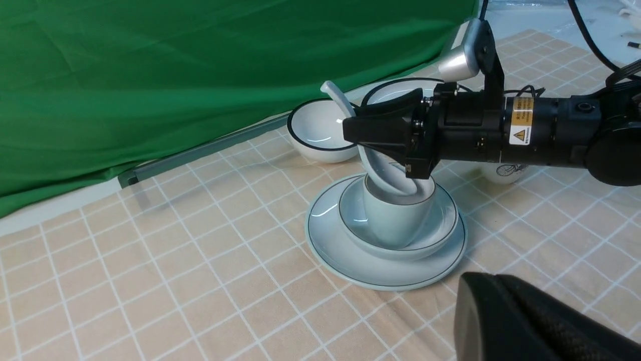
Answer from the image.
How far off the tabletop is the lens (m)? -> It's 0.394 m up.
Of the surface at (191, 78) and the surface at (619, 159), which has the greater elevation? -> The surface at (619, 159) is higher.
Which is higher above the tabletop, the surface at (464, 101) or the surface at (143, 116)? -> The surface at (464, 101) is higher.
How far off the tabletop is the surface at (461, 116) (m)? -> Its height is 0.181 m.
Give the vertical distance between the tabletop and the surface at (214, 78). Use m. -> It's 0.085 m up.
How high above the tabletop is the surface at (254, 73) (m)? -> It's 0.075 m up.
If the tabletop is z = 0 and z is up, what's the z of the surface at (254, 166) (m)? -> Its height is 0.000 m.
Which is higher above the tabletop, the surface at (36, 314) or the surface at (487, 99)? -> The surface at (487, 99) is higher.
